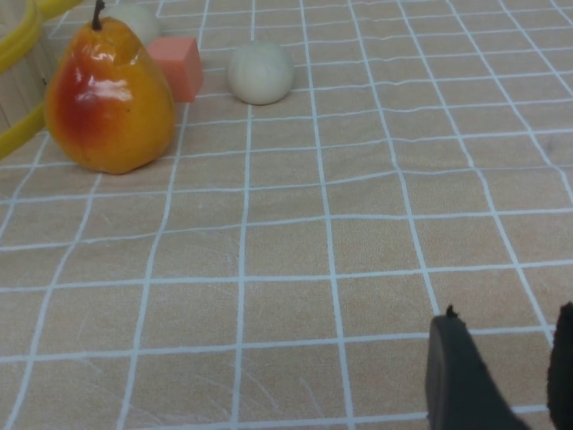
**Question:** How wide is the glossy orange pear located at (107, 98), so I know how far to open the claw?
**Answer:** Around 7.8 centimeters across.

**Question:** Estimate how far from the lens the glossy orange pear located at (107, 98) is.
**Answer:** 32.0 centimeters.

